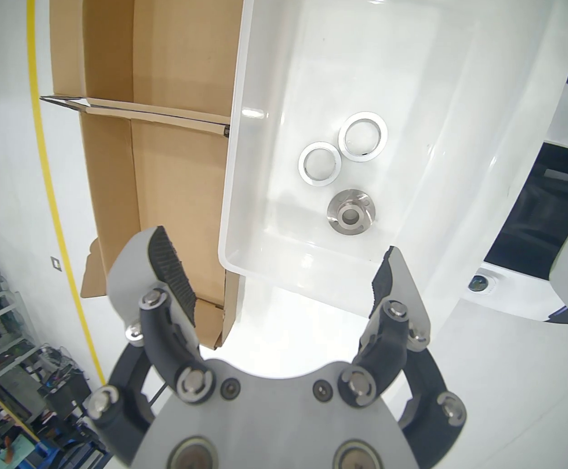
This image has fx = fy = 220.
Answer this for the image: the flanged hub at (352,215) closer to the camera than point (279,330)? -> yes
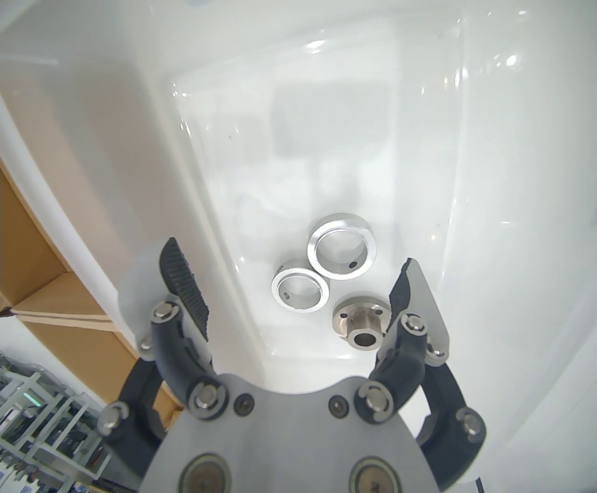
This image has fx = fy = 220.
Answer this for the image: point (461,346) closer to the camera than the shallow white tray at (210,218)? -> no
